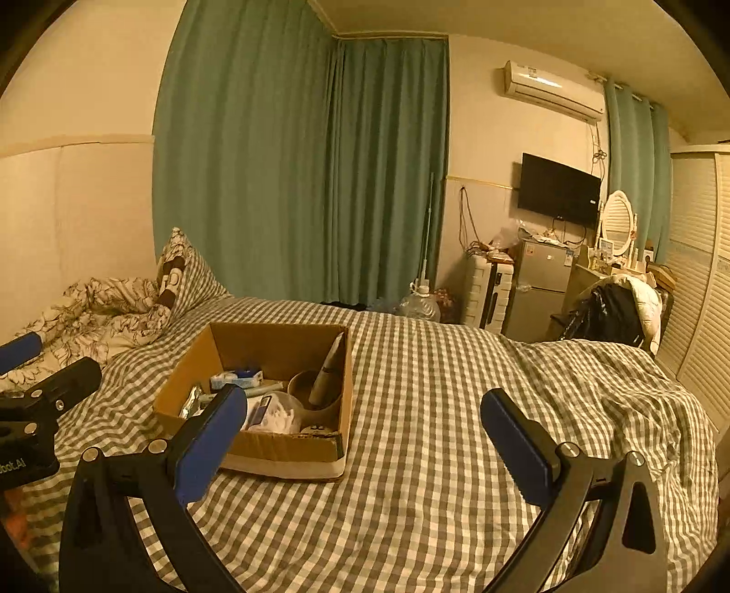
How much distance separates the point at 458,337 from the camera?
561mm

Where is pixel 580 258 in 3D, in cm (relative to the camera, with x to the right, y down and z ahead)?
(166.2, -36.8, 167.7)

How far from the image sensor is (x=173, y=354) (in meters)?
0.447

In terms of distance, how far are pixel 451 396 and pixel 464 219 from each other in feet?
6.098

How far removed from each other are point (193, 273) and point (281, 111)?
118.1cm

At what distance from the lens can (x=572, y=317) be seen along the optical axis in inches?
42.69

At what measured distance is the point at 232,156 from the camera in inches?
39.06

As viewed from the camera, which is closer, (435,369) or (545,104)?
(435,369)

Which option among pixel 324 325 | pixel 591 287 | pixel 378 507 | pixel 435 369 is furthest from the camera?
pixel 591 287

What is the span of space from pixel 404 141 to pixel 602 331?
186.1cm

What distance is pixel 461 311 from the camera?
1872 millimetres

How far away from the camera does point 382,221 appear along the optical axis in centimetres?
216.8

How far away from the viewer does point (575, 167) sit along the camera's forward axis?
61.17 inches

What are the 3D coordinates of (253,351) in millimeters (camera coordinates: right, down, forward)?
(-171, 69, 407)

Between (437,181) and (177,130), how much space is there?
1.800 meters

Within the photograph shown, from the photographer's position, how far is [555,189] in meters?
1.630

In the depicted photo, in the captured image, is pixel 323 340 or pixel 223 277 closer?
pixel 323 340

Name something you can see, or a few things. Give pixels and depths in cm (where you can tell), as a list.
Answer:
- water jug [420, 306]
- white suitcase [486, 292]: 166.9 cm
- small fridge [543, 283]: 158.9 cm
- box [283, 449]: 24.1 cm
